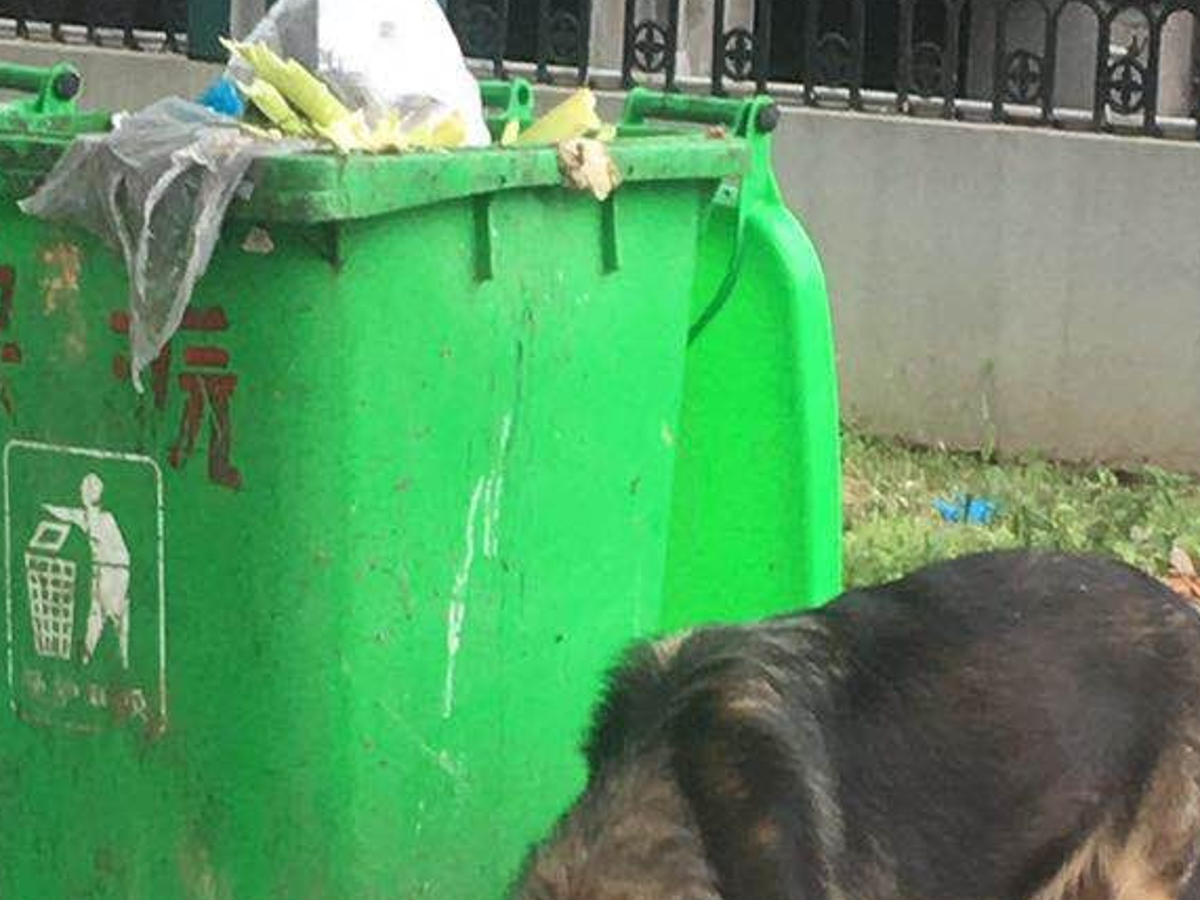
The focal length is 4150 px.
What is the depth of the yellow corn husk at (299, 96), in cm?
575.4
